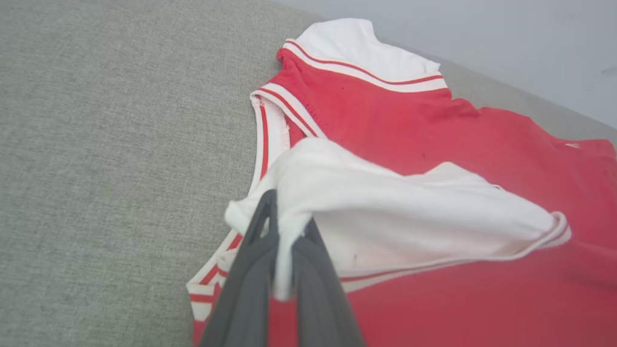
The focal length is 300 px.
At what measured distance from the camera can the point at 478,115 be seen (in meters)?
0.32

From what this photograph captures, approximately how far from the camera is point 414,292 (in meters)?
0.19

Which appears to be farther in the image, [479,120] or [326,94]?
[479,120]

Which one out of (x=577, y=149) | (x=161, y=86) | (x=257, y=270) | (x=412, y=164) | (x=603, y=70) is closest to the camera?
(x=257, y=270)

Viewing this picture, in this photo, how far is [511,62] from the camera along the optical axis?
62.6cm

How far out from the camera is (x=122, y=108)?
187 mm

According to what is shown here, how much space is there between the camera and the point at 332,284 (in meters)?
0.07

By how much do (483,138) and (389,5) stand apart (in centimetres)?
34.8

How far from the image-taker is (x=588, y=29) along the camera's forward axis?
0.56 m

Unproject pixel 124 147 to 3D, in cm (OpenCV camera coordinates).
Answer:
(-11.1, -1.6, 17.4)

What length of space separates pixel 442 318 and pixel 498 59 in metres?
0.62

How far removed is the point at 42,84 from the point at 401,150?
0.851ft

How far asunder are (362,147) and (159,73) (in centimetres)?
16.1

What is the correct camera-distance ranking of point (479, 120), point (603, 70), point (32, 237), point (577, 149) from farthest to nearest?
point (603, 70) → point (577, 149) → point (479, 120) → point (32, 237)

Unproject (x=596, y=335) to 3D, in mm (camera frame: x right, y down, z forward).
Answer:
(223, 126, 226)

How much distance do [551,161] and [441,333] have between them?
24.4 centimetres

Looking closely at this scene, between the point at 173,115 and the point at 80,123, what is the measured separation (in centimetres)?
5.4

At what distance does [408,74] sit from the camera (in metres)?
0.30

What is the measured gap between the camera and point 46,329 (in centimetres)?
12.1

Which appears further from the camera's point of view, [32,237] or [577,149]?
[577,149]

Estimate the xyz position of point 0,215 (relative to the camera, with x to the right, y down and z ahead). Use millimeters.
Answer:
(-153, 21, 135)

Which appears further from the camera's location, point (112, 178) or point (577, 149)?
point (577, 149)

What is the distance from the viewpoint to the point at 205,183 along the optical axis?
0.590ft
